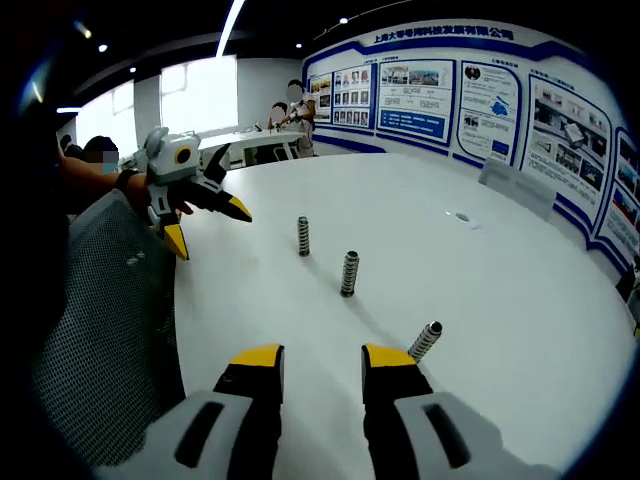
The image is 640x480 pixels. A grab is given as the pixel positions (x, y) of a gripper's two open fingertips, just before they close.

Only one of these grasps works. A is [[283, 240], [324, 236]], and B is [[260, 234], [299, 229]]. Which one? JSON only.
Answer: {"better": "A", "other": "misses"}

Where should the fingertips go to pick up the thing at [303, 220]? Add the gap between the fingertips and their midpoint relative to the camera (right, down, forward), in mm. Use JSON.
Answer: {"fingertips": [[284, 238], [322, 237]], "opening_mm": 54, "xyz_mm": [-29, -12, 292]}

